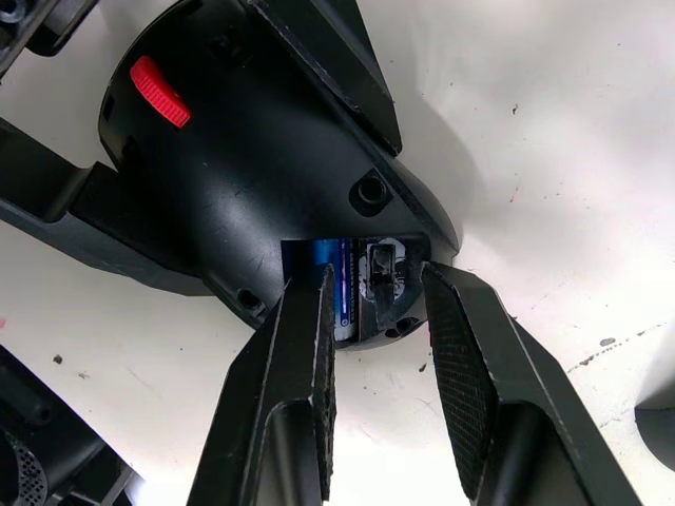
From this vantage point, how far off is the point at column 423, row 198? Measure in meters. around 0.103 m
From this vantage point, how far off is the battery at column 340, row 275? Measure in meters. around 0.109 m
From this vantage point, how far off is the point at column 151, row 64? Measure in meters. around 0.098 m
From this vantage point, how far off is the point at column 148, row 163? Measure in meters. around 0.104 m
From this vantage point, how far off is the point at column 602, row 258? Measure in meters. around 0.121 m
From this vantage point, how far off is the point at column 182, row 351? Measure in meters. around 0.144 m
